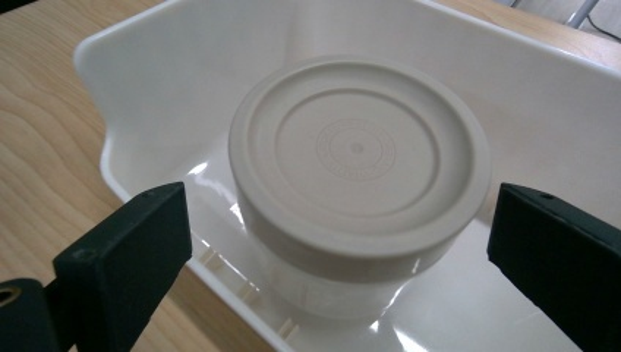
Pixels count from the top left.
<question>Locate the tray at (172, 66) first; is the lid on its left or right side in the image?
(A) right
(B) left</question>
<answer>A</answer>
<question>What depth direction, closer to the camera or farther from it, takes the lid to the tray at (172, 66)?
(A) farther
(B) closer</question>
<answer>A</answer>
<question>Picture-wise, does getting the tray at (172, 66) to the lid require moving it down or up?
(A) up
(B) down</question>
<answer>B</answer>
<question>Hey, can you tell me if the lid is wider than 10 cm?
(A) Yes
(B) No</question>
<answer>B</answer>
